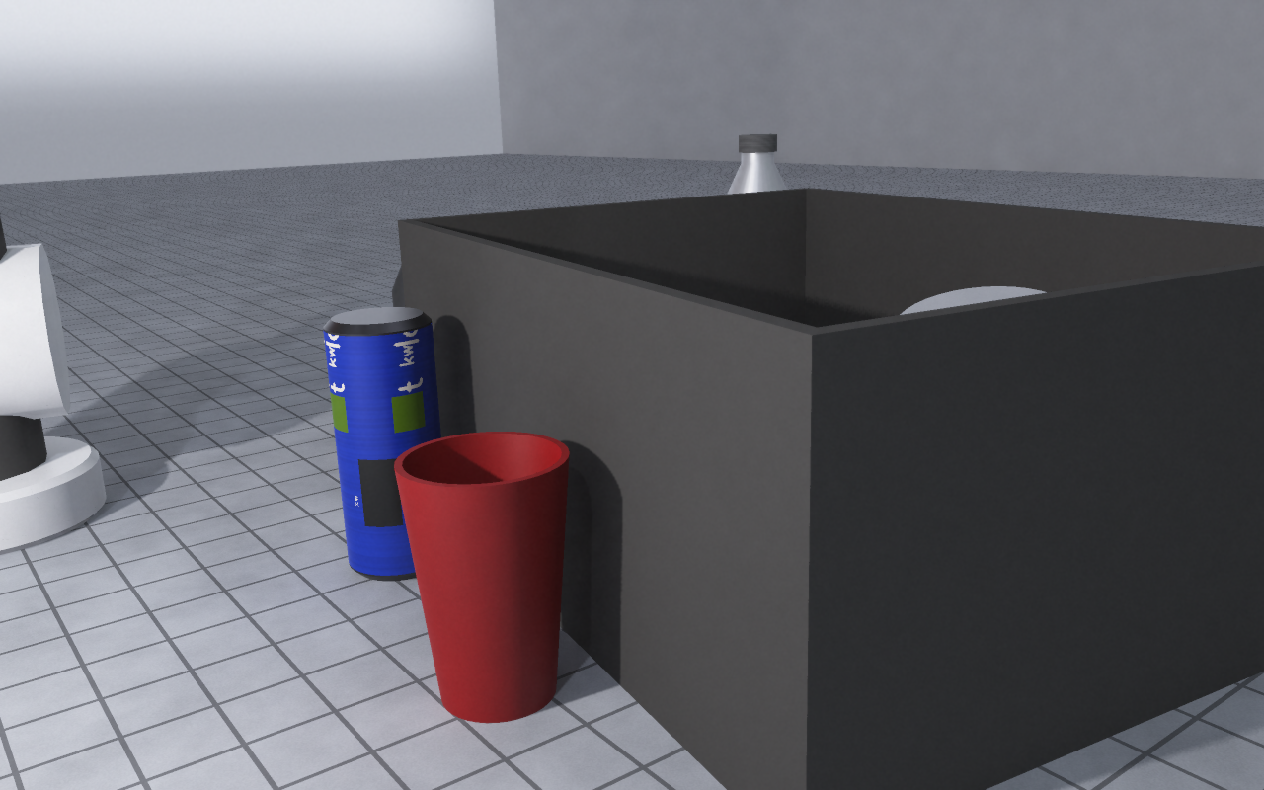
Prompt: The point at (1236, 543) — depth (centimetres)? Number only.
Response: 41.0

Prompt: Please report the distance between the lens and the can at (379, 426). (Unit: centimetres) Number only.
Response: 52.4

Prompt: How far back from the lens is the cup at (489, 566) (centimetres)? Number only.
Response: 39.5

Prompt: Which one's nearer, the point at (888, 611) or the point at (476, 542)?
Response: point at (888, 611)

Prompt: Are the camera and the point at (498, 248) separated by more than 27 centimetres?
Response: Yep.

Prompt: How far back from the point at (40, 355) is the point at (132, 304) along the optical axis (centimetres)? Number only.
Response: 80.0

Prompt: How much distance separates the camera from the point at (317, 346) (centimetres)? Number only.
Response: 111.1

